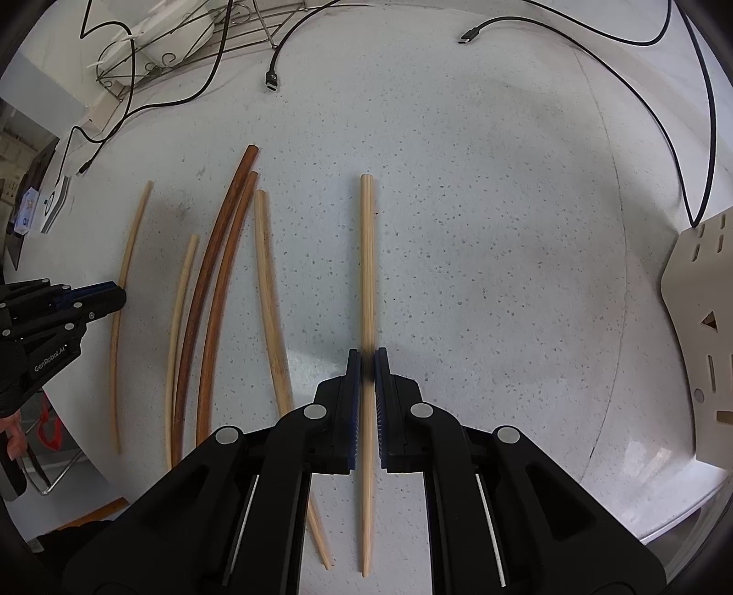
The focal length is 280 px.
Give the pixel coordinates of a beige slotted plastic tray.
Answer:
(701, 321)

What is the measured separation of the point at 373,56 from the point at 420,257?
0.562ft

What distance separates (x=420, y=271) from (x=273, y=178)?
10.3cm

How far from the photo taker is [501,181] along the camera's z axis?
136 mm

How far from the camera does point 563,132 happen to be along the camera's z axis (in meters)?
0.135

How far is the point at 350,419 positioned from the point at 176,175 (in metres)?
0.213

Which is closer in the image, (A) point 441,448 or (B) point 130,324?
(A) point 441,448

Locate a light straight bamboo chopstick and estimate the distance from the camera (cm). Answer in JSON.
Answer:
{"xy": [365, 275], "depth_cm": 13.6}

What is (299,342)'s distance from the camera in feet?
0.452

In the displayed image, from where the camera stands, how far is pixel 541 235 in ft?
0.423

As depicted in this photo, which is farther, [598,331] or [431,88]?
[431,88]

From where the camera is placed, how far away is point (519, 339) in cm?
12.3

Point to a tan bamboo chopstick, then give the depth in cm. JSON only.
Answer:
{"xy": [270, 298], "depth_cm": 14.2}

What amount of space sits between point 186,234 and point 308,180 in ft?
0.299

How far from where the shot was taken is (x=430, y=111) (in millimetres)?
149

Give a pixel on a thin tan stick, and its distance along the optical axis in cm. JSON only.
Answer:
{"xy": [130, 247], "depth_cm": 16.9}

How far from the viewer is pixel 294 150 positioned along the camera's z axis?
0.157 m

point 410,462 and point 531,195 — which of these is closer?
point 410,462

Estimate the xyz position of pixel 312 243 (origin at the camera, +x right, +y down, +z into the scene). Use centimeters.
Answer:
(-2.7, -2.4, 14.5)

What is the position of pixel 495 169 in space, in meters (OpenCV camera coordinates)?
(0.074, -0.069, 0.138)

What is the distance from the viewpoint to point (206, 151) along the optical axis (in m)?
0.170
